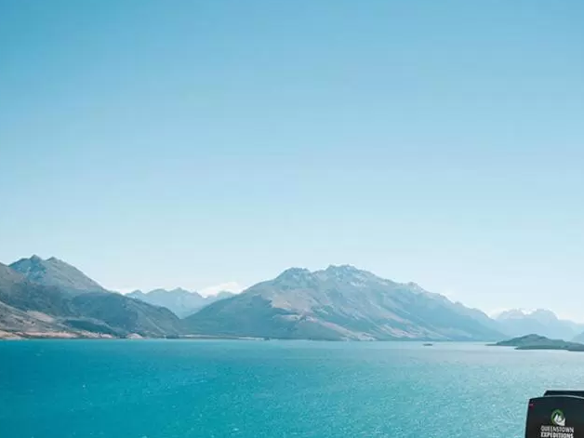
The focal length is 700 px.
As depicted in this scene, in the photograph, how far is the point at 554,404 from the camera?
855 inches

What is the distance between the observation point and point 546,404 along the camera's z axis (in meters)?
22.0

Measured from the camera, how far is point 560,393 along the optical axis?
21926 millimetres

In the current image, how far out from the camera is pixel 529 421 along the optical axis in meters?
22.4

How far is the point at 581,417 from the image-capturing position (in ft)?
67.6

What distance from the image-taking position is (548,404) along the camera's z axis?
21969 millimetres
